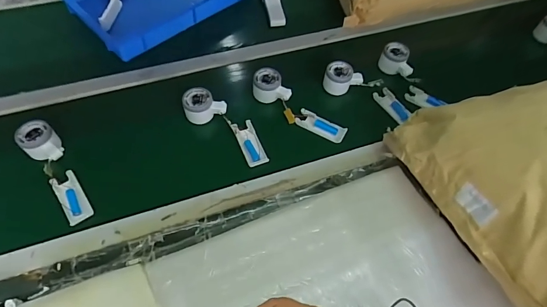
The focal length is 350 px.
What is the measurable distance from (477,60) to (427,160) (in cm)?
79.7

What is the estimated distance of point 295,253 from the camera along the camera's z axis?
0.576m

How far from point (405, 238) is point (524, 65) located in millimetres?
751

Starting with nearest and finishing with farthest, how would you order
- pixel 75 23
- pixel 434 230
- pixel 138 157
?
pixel 434 230 < pixel 138 157 < pixel 75 23

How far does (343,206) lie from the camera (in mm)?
629

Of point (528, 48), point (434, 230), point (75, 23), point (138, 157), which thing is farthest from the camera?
point (528, 48)

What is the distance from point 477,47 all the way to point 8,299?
4.537 ft

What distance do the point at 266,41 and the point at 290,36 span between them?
6.0 cm

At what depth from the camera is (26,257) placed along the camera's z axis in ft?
1.845

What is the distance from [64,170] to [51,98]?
0.198 m

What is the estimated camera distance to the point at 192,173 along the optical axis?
69.6 cm

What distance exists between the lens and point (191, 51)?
0.940m

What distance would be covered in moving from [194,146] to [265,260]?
11.45 inches

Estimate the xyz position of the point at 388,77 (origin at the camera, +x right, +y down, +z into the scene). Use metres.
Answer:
(0.271, -0.180, 0.823)

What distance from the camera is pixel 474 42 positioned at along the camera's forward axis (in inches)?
46.30

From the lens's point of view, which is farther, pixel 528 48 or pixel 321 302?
pixel 528 48

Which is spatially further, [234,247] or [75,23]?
[75,23]

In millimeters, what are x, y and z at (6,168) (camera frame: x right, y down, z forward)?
(-535, 31, 699)

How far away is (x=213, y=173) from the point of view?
0.701 metres

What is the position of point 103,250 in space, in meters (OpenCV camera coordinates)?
(-0.279, 0.160, 0.573)

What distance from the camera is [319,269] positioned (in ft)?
1.896

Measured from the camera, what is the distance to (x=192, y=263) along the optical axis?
56.6 centimetres
